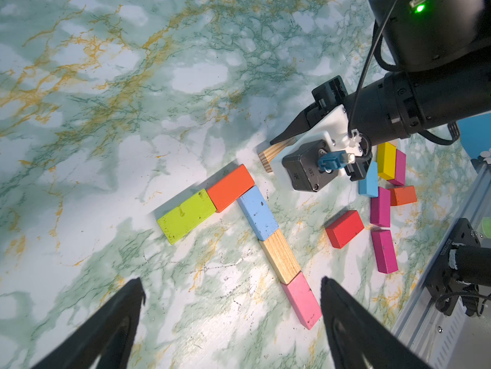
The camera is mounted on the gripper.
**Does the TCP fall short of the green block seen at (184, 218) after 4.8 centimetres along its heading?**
Yes

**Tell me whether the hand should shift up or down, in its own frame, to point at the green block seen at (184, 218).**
Down

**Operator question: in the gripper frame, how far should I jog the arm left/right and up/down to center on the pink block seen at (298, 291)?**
Right: 9.0 centimetres / down: 15.5 centimetres

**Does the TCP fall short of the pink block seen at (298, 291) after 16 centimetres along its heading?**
No

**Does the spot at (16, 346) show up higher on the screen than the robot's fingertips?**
No

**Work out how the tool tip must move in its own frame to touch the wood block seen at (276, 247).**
Right: 6.2 centimetres / down: 10.9 centimetres / forward: 13.1 centimetres

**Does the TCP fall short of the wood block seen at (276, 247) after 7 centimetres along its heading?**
Yes

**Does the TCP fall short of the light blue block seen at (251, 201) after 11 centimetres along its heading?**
Yes

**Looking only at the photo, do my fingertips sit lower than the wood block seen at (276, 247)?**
Yes

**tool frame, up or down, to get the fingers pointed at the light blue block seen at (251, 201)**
Down

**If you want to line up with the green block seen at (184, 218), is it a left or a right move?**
Left

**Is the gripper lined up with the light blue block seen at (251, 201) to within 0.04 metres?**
No

